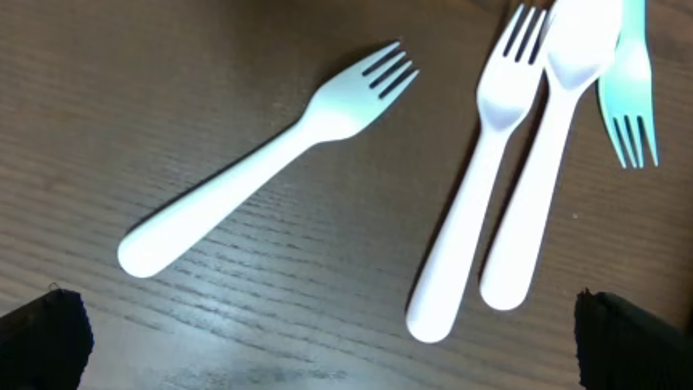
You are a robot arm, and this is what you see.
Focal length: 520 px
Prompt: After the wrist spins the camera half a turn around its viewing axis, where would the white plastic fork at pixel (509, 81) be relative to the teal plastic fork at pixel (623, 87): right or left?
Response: right

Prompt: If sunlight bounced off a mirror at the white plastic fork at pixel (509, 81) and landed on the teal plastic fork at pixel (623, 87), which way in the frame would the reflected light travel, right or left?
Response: right

